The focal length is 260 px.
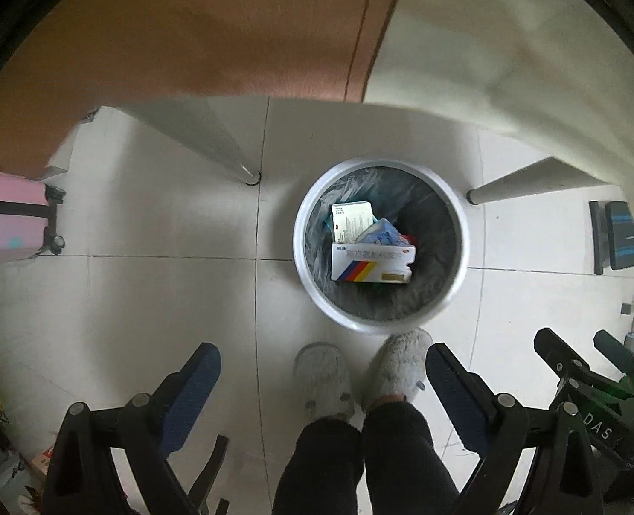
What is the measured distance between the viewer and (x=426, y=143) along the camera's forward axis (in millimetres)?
634

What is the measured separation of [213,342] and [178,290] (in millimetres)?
170

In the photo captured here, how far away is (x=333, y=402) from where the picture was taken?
53.4cm

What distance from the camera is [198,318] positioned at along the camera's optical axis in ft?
2.113

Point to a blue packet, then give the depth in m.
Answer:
(382,232), 0.449 m

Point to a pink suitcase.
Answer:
[7, 219]

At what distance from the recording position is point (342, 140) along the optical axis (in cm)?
63.7

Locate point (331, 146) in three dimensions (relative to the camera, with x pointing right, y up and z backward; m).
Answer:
(0.035, 0.285, -0.638)

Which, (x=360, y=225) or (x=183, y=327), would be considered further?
(x=183, y=327)

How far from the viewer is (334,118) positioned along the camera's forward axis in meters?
0.636

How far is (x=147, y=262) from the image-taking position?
642 millimetres

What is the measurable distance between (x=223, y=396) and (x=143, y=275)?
0.416 meters

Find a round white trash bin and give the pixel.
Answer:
(310, 288)

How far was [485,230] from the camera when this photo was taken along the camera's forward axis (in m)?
0.631

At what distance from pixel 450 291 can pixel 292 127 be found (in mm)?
555

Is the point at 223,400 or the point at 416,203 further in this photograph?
the point at 223,400

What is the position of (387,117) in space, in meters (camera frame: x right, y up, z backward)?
(0.188, 0.386, -0.634)

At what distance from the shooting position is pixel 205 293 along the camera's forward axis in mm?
644

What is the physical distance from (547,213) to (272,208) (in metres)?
0.891
